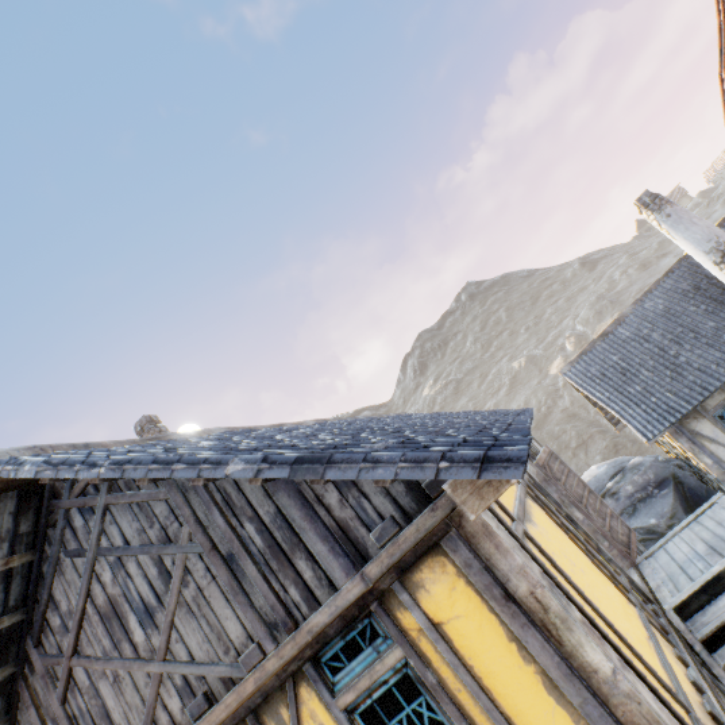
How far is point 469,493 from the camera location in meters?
2.43

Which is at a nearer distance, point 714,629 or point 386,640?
point 386,640

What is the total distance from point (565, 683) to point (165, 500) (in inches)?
136

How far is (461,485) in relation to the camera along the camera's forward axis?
245cm

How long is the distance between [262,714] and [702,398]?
42.2 feet

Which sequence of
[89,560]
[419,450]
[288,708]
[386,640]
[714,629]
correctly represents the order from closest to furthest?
[419,450] < [386,640] < [288,708] < [89,560] < [714,629]

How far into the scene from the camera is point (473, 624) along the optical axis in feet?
10.6

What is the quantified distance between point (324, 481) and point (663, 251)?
3193 inches

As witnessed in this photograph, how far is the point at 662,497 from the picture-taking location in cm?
1330

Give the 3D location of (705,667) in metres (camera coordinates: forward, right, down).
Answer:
(4.96, 3.99, 3.52)

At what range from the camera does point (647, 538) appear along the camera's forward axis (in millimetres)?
13148

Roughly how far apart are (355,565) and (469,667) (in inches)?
43.2

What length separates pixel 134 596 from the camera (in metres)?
4.08

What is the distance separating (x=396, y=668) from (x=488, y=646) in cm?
75

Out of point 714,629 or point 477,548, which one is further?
point 714,629

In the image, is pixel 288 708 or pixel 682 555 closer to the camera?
pixel 288 708

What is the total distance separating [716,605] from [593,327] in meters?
64.3

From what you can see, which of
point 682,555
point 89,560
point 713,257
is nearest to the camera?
point 89,560

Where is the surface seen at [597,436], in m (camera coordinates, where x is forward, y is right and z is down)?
(41.18, 22.91, 7.13)

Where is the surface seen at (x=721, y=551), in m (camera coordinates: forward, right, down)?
(5.63, 4.80, 2.51)

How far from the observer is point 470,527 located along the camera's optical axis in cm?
331

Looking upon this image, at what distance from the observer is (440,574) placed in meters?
3.34

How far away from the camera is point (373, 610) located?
11.4 ft
